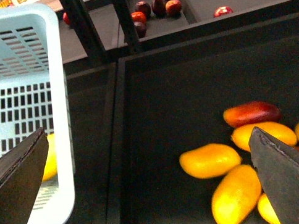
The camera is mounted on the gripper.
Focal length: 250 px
Quick one: depth of the basket @ (57,113)?
1: 307 mm 2: 574 mm 3: 2011 mm 4: 1074 mm
Answer: 1
distance left right from fingers to the basket @ (57,113)?
1: 89 mm right 2: 89 mm left
Answer: 2
